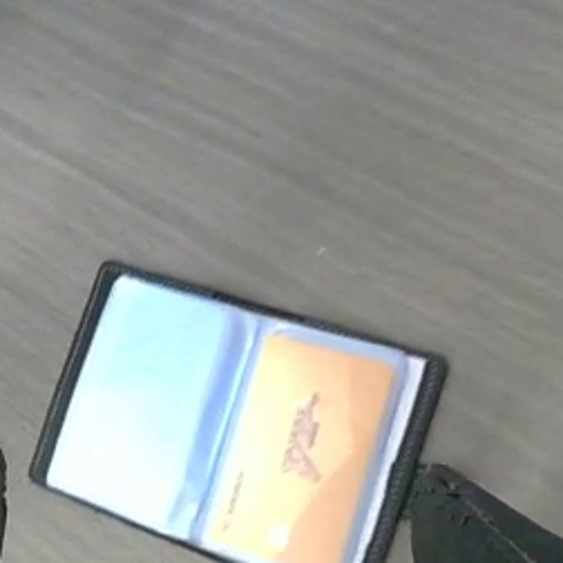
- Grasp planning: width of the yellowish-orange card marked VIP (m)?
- Approx. 0.053m
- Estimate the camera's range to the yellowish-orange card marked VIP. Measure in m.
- Approx. 0.336m
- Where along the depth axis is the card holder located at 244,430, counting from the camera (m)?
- Approx. 0.346m
